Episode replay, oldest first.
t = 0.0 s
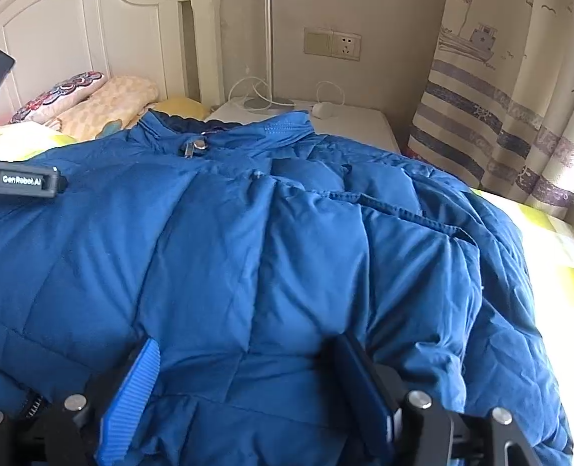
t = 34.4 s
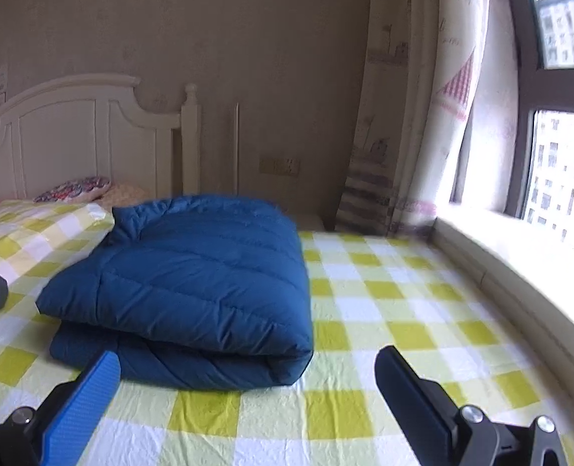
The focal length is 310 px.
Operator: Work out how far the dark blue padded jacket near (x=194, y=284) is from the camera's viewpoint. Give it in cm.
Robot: 23.4
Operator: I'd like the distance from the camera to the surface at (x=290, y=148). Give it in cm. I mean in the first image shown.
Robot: 27.1
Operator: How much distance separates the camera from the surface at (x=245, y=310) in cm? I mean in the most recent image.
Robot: 22.8
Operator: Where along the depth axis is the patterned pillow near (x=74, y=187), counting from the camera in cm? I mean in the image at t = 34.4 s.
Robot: 98.2
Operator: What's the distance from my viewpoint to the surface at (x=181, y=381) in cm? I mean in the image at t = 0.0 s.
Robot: 9.8
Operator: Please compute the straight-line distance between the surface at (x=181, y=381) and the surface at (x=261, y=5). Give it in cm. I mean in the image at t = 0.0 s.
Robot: 100.1
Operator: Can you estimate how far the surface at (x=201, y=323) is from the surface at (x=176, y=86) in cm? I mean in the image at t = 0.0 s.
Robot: 103.5
